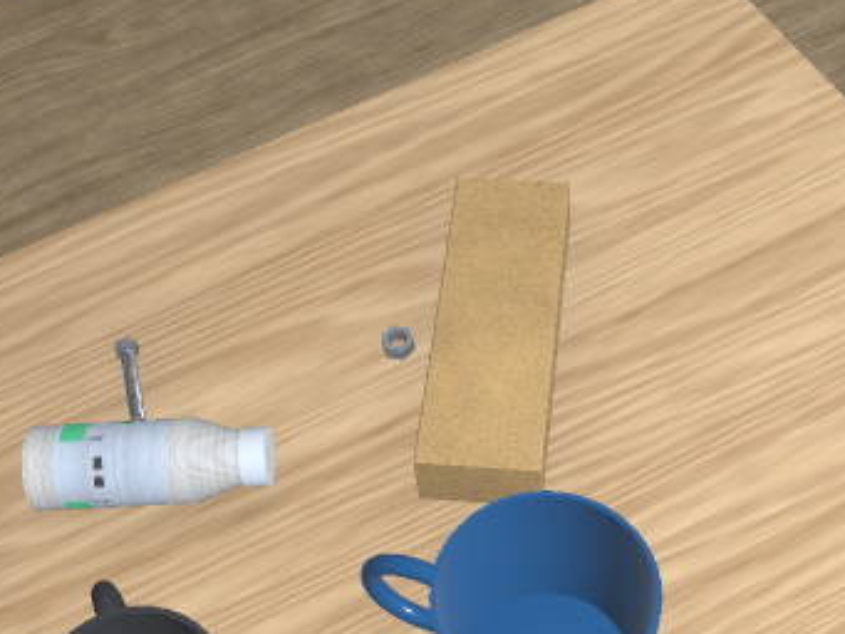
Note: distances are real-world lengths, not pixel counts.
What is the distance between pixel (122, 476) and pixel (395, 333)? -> approx. 7 inches
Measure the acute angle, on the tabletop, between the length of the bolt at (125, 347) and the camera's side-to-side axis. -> approx. 77 degrees
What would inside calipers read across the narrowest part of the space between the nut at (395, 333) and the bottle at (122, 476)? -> approx. 3 inches
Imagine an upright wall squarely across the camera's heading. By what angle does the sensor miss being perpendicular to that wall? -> approx. 37 degrees
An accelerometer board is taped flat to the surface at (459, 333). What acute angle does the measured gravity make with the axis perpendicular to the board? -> approx. 0 degrees
